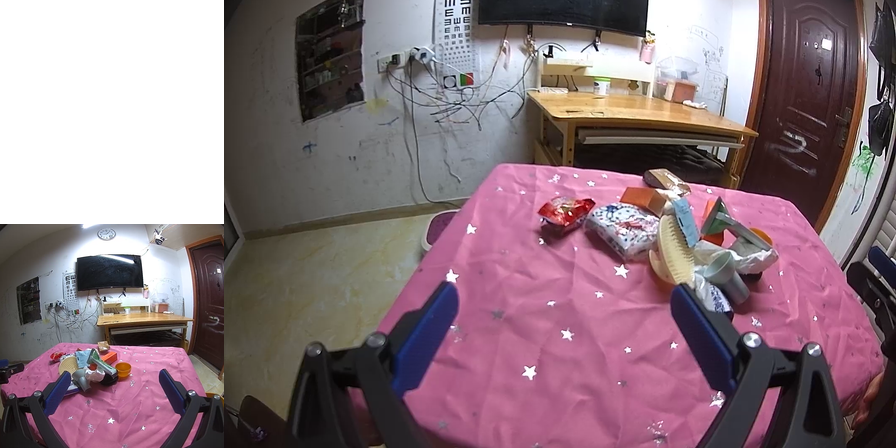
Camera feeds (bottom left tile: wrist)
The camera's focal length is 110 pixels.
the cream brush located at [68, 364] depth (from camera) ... 0.26 metres
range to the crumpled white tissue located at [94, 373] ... 0.20 metres
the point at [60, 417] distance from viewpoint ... 0.13 metres
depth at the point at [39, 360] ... 0.35 metres
